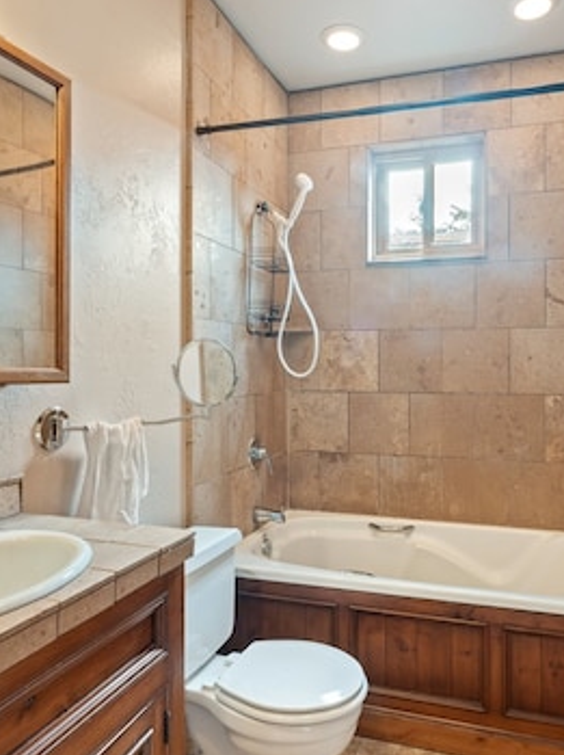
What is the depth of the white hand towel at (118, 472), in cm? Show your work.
Edges: (119, 421), (112, 522)
Actual size: about 29.3 cm
Size in pixels = sqrt((119 - 112)^2 + (522 - 421)^2) = 101 px
Focal length: about 570 px
Distance = focal length * actual size / size in pixels = 570 * 29.3 / 101 = 165.4 cm
